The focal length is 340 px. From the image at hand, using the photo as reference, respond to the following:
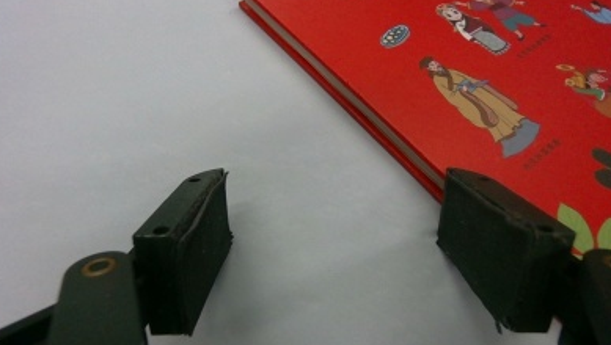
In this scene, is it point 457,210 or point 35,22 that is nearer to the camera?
point 457,210

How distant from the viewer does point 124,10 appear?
0.527 feet

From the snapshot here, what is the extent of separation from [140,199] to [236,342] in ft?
0.183

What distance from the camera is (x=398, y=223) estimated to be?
10.7 cm

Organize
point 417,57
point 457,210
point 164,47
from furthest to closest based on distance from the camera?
point 164,47 → point 417,57 → point 457,210

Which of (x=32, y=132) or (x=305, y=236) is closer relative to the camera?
(x=305, y=236)

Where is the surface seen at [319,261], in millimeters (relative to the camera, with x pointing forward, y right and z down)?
(102, 4, 26)

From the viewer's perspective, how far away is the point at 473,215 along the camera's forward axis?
77 millimetres

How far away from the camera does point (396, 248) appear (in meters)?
0.103

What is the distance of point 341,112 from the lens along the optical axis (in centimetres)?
12.8

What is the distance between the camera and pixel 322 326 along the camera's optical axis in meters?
0.093

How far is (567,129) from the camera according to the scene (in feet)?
0.350

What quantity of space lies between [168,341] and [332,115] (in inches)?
3.47

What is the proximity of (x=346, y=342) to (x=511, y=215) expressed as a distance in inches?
2.11

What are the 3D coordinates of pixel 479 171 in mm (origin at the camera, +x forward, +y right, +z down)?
(101, 52, 0)

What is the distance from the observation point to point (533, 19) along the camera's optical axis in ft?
0.433

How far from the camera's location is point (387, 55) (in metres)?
0.125

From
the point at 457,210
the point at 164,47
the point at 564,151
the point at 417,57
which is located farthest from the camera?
the point at 164,47

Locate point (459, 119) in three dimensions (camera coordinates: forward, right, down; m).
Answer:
(0.110, 0.050, -0.017)

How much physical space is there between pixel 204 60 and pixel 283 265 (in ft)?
0.305

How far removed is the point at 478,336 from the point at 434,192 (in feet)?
0.138

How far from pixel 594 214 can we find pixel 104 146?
0.158 m
